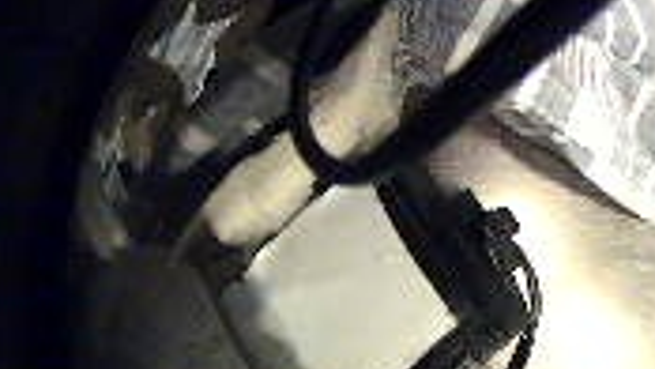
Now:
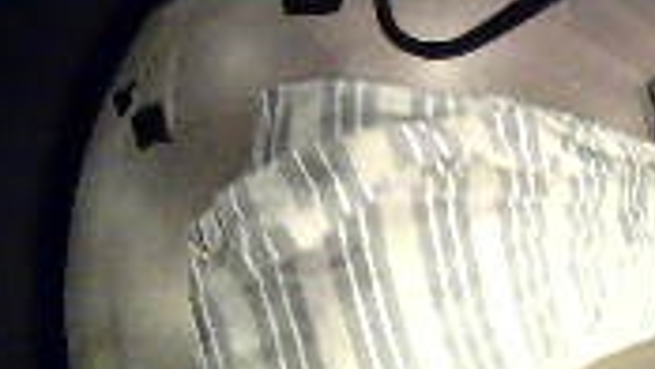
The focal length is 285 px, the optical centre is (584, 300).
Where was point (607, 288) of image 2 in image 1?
out of view
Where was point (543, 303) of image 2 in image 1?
out of view
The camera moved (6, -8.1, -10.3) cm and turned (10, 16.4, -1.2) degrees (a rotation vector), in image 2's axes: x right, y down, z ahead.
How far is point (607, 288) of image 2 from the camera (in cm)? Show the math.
Same point in image 1: out of view, so can't triangulate
Estimated depth ≈ 28.4 cm
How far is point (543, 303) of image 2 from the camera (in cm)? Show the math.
Same point in image 1: out of view, so can't triangulate
Estimated depth ≈ 24.1 cm
